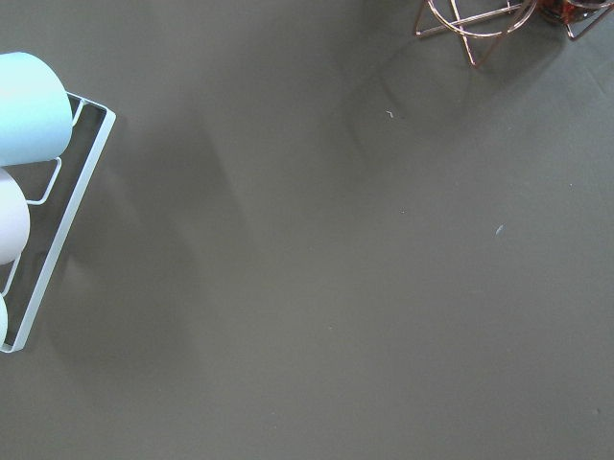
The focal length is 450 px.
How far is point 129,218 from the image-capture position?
1.301 feet

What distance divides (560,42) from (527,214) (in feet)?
0.512

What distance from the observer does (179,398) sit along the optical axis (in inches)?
15.10

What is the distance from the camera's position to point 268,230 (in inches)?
15.36

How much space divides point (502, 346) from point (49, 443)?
0.398 metres

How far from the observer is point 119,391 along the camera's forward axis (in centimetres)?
38.6

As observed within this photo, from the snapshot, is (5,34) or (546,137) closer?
(546,137)

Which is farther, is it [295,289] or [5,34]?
[5,34]

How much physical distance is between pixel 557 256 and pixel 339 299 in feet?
0.619

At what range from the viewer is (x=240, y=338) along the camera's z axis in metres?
0.385

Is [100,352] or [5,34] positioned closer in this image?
[100,352]

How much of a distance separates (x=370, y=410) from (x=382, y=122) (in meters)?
0.248

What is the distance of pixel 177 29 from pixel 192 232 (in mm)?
187

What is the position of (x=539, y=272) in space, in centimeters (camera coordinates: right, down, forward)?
(19.6, 3.4, 37.7)

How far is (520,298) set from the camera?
0.376m

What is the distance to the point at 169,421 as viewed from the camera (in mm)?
383

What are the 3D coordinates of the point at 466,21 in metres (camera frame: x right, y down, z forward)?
(0.141, -0.187, 0.393)

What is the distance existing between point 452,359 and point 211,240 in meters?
0.230

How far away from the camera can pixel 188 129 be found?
0.400m

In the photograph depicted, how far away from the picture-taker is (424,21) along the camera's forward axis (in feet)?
1.303

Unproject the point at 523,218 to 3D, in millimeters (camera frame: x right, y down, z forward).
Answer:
(184, -12, 381)
